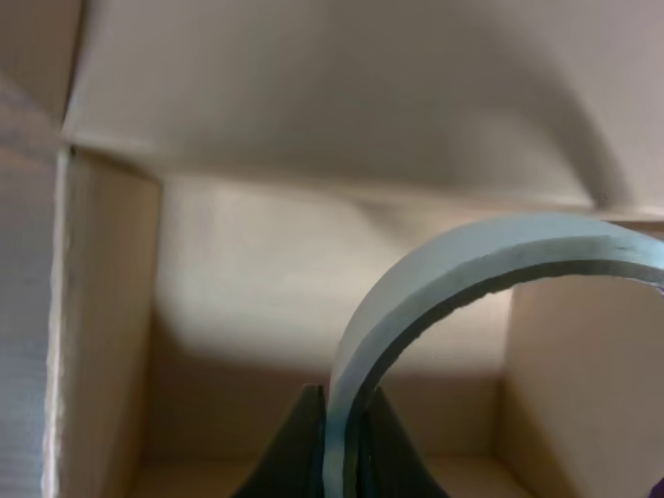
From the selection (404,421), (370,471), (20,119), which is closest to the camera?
(370,471)

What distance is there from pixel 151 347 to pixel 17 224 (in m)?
0.077

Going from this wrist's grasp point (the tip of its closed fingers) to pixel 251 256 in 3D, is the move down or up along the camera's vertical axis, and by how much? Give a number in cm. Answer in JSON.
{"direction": "up", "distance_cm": 3.0}

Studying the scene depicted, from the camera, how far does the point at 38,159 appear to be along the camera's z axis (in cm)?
19.0

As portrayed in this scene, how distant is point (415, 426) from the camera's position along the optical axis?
0.238 meters

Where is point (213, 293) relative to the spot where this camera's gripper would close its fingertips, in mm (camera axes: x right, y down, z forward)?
(-55, -13, 115)

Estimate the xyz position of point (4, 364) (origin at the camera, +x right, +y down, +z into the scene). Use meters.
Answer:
(-0.142, 0.050, 0.195)

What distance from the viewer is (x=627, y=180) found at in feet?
0.472

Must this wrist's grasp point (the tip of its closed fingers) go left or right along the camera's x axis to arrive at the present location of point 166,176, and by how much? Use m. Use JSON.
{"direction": "left", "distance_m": 0.074}

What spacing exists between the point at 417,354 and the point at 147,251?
14.1 centimetres

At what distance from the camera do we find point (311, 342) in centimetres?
22.2

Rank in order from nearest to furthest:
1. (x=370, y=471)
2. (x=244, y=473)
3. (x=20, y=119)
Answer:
1. (x=370, y=471)
2. (x=20, y=119)
3. (x=244, y=473)

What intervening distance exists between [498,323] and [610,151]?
0.402 feet

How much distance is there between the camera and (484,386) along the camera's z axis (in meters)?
0.244

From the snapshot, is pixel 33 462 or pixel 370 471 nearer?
pixel 370 471

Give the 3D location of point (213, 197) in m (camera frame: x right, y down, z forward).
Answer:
(-0.054, -0.024, 0.206)

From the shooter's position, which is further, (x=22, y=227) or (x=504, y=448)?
(x=504, y=448)

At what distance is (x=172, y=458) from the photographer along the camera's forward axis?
8.42 inches

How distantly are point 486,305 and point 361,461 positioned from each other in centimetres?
19.0

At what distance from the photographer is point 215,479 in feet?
0.680

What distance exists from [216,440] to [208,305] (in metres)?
0.067

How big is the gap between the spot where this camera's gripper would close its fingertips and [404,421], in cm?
15.7

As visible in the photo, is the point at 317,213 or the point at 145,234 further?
the point at 317,213

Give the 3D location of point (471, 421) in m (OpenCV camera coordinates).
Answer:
(0.076, 0.094, 0.244)

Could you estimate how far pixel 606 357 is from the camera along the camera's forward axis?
180 mm

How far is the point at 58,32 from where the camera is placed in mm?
186

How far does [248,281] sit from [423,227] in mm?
91
